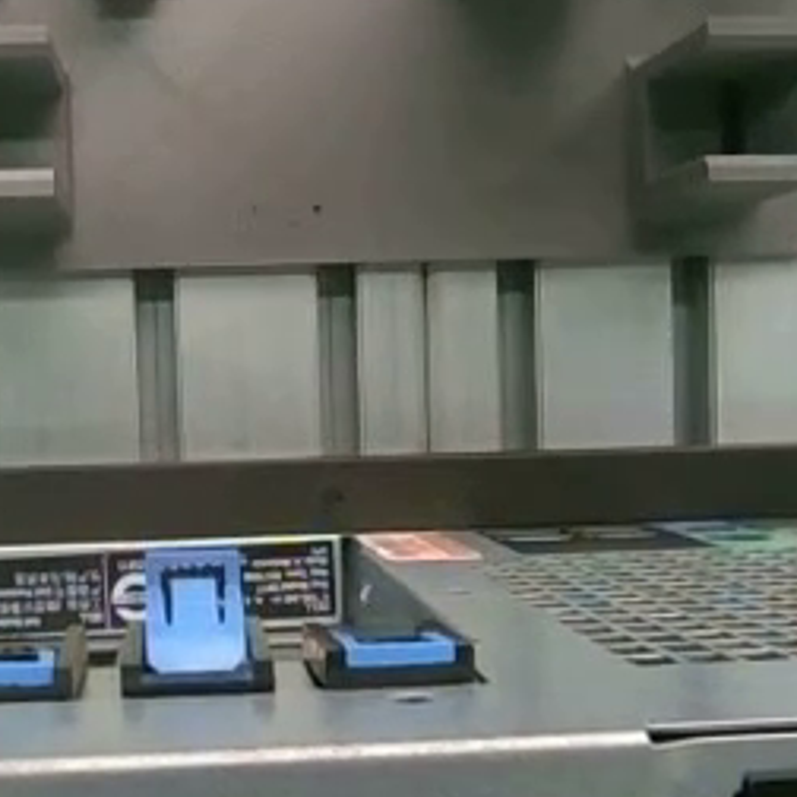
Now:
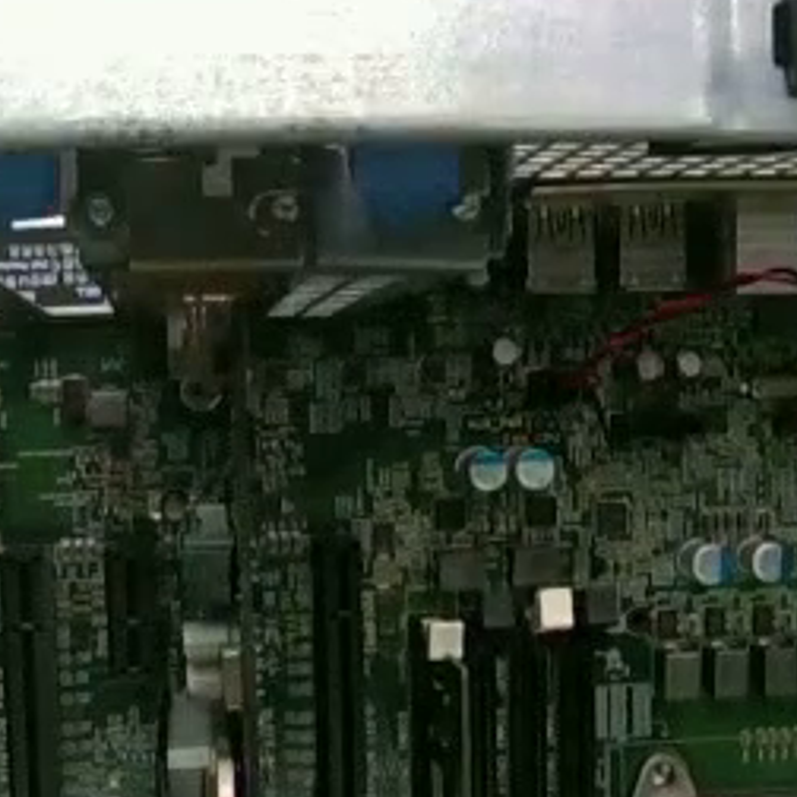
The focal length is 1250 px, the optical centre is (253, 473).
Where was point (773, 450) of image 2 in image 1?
hidden
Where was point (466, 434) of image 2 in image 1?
hidden
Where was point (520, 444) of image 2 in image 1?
hidden
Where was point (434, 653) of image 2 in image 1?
out of view
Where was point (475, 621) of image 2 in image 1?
out of view
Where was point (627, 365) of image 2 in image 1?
hidden
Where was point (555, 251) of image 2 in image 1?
hidden
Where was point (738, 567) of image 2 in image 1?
out of view
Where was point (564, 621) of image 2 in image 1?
out of view
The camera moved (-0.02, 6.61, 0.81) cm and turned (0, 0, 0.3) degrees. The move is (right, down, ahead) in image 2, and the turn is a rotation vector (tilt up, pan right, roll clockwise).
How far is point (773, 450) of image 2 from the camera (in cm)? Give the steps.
Same point in image 1: hidden, so can't triangulate
Depth by eye ≈ 25.6 cm
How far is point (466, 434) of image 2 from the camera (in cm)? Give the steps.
Same point in image 1: hidden, so can't triangulate
Depth by eye ≈ 25.2 cm
